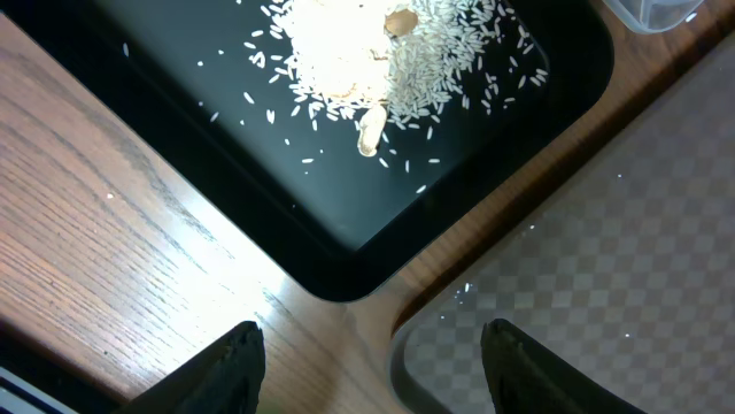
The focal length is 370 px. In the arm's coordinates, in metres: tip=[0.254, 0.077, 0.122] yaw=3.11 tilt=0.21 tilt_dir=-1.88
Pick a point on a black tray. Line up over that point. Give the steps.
Black tray: at (340, 222)
Spot straight below the gripper: (356, 208)
Gap right in the image ≈ -0.010 m
Gap up in the image ≈ -0.008 m
Image right, in the arm's axes = (cos(yaw), sin(yaw)) = (cos(3.11), sin(3.11)) = (-1.000, 0.032)
Image up, in the arm's axes = (-sin(yaw), cos(yaw)) = (-0.032, -1.000)
Move = gap right · image right + gap up · image up = -0.010 · (-1.000, 0.032) + (-0.008) · (-0.032, -1.000) = (0.010, 0.008) m
New position = tip + move = (0.254, 0.077) + (0.010, 0.008) = (0.264, 0.085) m
Distance to move = √(0.010² + 0.008²) = 0.013 m
Lined up to begin with (within 0.02 m)? 0.013 < 0.02, so yes
